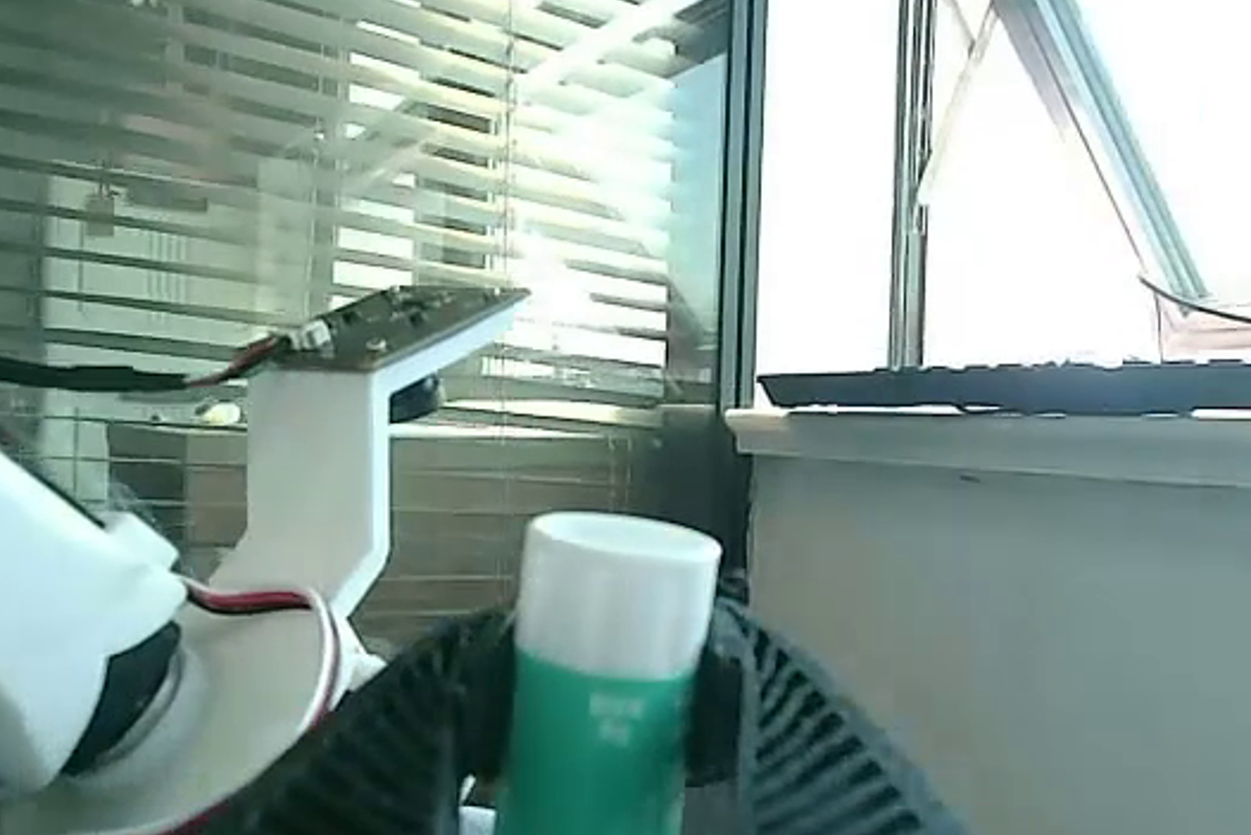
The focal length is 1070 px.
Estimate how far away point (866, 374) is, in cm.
62.9
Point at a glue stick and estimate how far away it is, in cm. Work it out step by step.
Pixel: (593, 786)
Edges: (507, 750), (682, 770)
Span in the image = √((682 - 507)² + (770 - 750)²) = 176 px
Actual span ≈ 1.9 cm
Distance from the camera = focal length × actual span / span in the image = 1070 × 1.9 / 176 = 11.6 cm
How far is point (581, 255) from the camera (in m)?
0.764
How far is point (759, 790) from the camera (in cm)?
9.5
